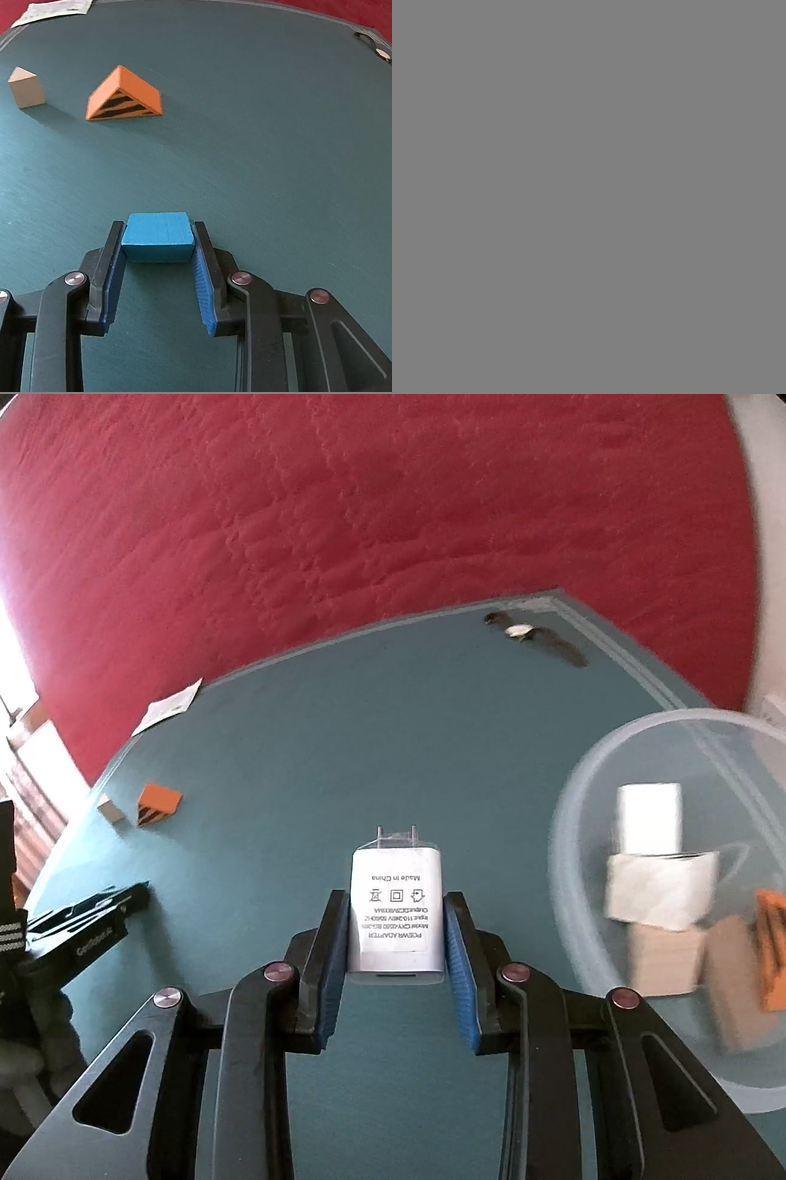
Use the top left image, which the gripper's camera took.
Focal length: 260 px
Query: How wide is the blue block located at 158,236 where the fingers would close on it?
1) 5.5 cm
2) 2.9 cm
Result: 2
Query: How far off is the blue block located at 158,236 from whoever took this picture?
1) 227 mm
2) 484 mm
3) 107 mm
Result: 3
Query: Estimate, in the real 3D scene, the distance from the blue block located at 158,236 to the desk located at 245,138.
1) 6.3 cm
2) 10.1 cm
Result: 2
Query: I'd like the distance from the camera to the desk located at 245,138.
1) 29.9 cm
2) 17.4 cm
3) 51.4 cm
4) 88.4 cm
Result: 2
